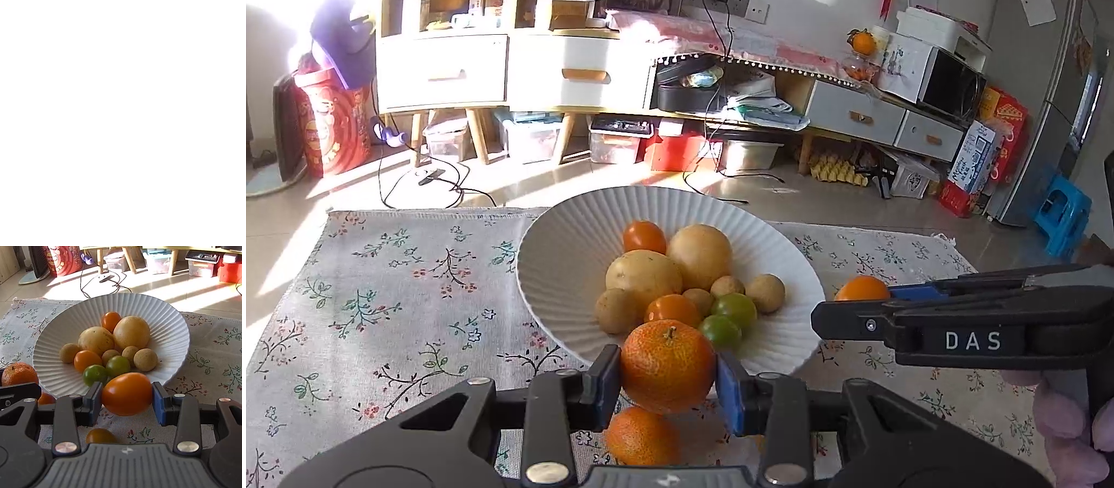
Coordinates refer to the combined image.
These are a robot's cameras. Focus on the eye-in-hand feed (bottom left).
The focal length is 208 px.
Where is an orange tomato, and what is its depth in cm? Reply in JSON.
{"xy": [127, 394], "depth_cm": 12.0}
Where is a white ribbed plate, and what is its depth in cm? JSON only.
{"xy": [62, 331], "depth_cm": 30.6}
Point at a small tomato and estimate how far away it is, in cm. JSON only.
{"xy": [101, 435], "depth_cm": 18.5}
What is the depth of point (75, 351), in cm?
26.2
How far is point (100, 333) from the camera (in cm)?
27.2
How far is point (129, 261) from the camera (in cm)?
116.2
